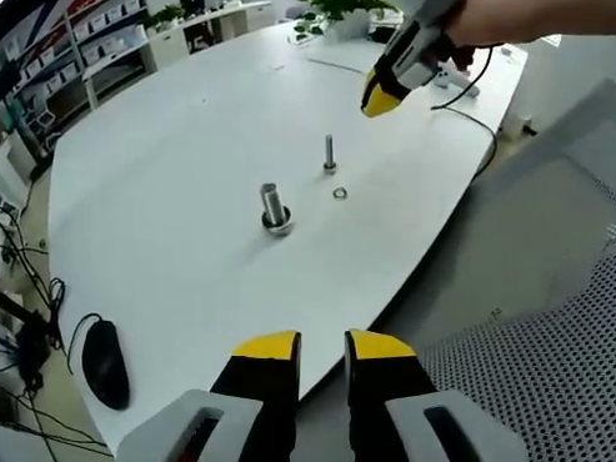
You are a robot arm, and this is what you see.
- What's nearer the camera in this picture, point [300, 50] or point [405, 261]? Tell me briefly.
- Looks like point [405, 261].
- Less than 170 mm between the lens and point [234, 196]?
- no
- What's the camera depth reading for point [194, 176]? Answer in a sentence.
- It's 395 mm away.
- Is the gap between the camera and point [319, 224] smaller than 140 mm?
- no
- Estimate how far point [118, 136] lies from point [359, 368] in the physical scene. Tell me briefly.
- 747 mm or so.
